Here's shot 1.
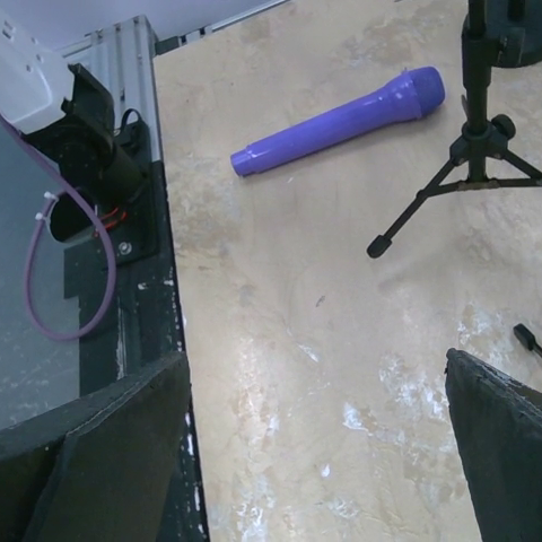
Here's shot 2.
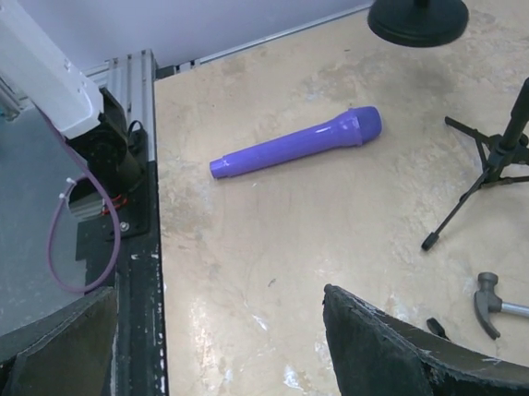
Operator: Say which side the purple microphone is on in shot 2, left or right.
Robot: Right
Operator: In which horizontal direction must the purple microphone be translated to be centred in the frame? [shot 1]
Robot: Left
